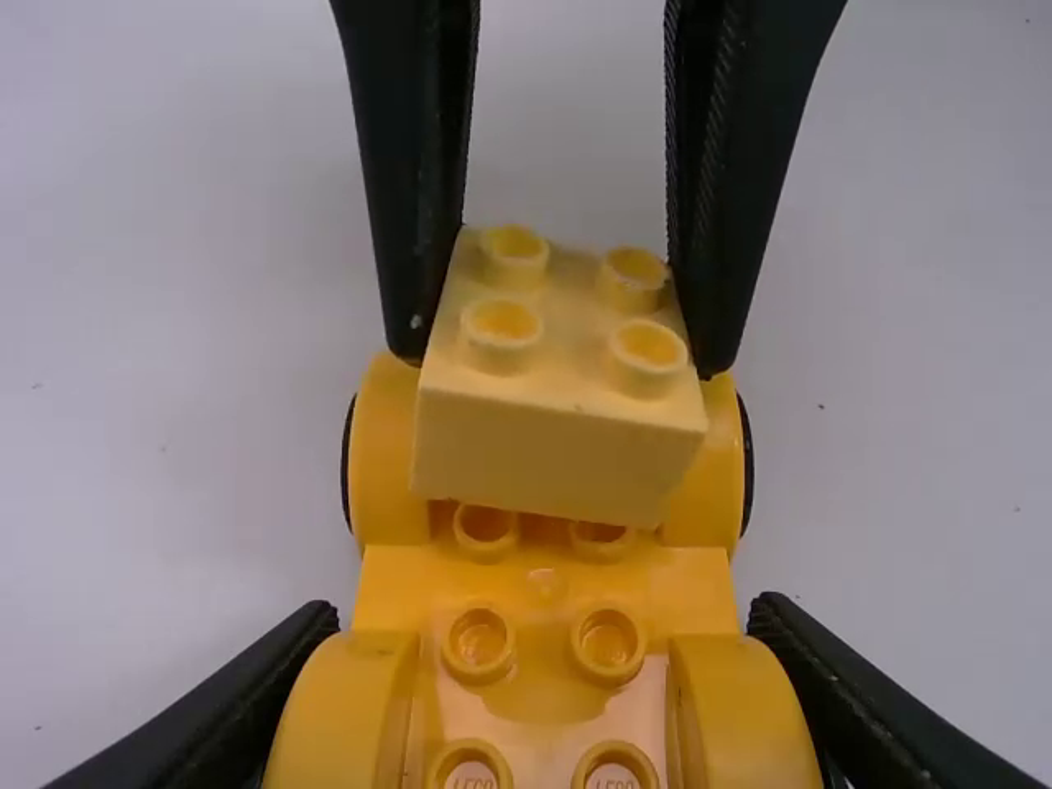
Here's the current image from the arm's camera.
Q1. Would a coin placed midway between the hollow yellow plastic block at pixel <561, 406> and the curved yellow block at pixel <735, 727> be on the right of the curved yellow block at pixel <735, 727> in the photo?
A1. no

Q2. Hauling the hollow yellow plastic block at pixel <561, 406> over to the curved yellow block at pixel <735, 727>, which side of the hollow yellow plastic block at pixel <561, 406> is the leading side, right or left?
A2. right

